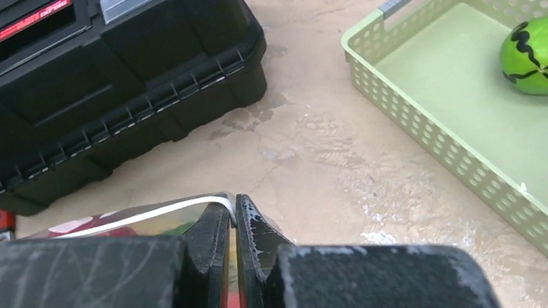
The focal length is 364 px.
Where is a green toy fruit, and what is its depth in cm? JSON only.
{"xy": [544, 53], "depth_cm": 34.3}
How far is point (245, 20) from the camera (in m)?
0.385
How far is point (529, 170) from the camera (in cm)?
36.2
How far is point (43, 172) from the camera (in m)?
0.406
